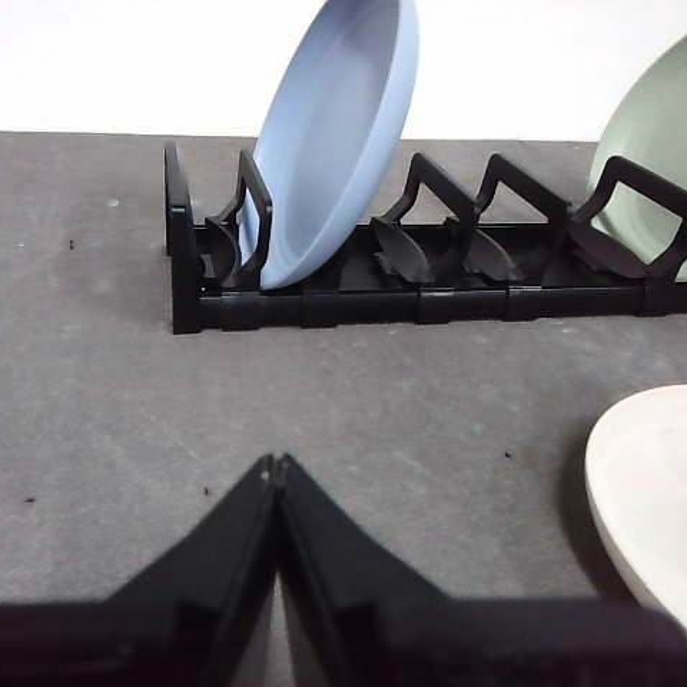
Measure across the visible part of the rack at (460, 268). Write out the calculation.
Real size ≈ 10.1 cm
Edge pixels: (442, 169), (445, 323)
Apparent size = √((445 − 442)² + (323 − 169)²) = 154 px
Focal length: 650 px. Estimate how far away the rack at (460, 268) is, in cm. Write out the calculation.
Depth = focal length × real size ÷ apparent size = 650 × 10.1 ÷ 154 = 42.6 cm
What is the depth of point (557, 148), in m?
0.76
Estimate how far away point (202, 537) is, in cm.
9.5
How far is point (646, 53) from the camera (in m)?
0.74
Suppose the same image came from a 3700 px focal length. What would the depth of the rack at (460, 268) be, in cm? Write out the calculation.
Depth = focal length × real size ÷ apparent size = 3700 × 10.1 ÷ 154 = 242.7 cm
